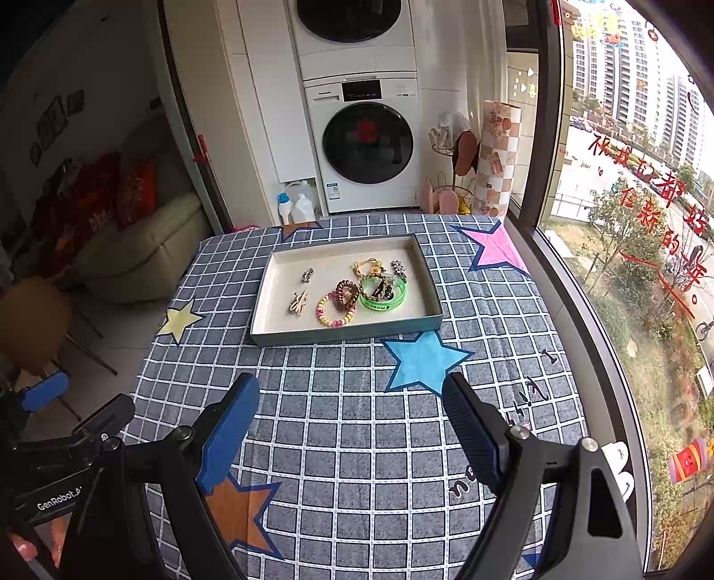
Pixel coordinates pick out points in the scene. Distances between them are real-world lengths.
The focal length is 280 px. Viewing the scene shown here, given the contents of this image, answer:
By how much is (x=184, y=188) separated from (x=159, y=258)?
0.511m

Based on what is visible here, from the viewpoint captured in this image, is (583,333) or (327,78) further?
(327,78)

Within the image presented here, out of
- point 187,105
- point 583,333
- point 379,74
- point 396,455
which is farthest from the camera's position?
point 379,74

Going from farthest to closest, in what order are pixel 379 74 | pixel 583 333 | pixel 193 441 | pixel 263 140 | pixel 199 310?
1. pixel 263 140
2. pixel 379 74
3. pixel 583 333
4. pixel 199 310
5. pixel 193 441

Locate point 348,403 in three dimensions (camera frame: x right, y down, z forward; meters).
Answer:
(-0.001, 0.129, 0.344)

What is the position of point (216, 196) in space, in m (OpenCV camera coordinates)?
(-0.697, -0.566, 1.236)

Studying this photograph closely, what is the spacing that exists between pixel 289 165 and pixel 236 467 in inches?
61.77

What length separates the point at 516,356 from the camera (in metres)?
0.348

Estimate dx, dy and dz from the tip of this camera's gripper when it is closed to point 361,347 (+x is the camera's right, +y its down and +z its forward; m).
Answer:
(0.017, 0.026, 0.270)

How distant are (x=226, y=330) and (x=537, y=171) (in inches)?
53.07

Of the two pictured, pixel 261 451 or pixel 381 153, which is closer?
pixel 261 451

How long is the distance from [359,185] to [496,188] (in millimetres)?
802

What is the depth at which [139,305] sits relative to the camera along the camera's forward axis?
138.9 centimetres

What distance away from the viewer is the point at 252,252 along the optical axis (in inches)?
23.72

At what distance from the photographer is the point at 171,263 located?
3.672ft

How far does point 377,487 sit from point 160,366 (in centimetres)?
42.7

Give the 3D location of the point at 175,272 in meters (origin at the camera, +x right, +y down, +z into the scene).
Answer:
(-0.868, -0.162, 1.168)

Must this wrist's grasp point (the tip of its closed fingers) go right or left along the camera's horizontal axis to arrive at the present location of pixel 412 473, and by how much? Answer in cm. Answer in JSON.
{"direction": "right", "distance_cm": 7.2}

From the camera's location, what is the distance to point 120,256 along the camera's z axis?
3.326 ft

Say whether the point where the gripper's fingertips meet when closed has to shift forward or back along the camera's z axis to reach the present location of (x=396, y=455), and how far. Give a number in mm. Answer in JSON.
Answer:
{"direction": "forward", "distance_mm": 160}

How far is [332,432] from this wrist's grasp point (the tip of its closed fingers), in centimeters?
22.9

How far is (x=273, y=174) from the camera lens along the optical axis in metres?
1.432

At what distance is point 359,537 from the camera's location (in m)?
0.227

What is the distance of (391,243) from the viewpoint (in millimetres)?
530

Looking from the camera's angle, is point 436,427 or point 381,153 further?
point 381,153

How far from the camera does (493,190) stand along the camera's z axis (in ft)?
3.306

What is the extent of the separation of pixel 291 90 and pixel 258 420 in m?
1.501
